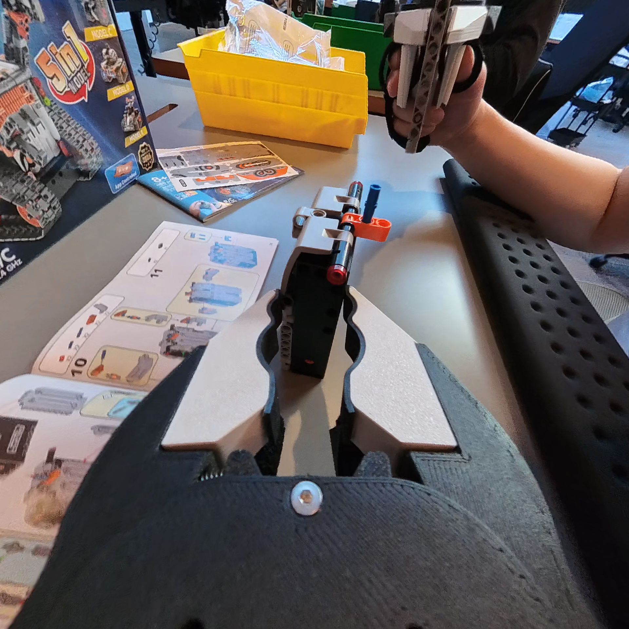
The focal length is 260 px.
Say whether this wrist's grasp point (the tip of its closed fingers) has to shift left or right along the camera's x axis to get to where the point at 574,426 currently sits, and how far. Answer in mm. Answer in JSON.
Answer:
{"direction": "right", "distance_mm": 169}

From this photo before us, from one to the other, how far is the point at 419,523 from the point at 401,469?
0.060ft

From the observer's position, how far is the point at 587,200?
30.8 cm

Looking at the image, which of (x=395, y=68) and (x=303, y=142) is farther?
(x=303, y=142)

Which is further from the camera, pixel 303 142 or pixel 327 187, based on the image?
pixel 303 142

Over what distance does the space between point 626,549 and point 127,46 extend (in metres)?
5.59

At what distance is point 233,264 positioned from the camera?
0.844 ft

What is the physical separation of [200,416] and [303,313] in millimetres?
79

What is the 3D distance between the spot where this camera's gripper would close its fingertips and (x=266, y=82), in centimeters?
43.2

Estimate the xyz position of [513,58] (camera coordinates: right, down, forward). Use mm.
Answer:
(560, -720, 742)

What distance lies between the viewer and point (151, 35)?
332.6cm

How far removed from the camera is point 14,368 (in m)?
0.17

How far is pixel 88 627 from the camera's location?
0.04 metres

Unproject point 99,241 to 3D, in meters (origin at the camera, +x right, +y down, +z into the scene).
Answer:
(-0.210, -0.071, 0.258)

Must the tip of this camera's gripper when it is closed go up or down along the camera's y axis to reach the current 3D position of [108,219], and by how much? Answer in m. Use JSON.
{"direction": "up", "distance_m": 0.087}

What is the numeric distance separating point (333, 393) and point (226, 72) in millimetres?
497

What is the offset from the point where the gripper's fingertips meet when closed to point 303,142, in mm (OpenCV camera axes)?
(-18, -290, 316)

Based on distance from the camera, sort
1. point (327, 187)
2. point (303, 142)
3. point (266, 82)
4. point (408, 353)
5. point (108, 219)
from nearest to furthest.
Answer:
point (408, 353) < point (327, 187) < point (108, 219) < point (266, 82) < point (303, 142)

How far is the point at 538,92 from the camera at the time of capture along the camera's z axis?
873 mm

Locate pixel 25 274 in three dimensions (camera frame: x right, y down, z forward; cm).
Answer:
(-24.6, -3.4, 22.5)

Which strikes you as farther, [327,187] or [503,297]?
[503,297]

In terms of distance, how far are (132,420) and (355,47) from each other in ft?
2.82

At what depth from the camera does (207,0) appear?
10.529ft

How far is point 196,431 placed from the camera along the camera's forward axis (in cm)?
6.6

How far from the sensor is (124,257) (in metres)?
0.25

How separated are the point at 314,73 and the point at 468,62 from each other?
26.4cm

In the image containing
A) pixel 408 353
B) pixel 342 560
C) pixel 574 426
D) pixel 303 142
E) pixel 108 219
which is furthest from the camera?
pixel 303 142
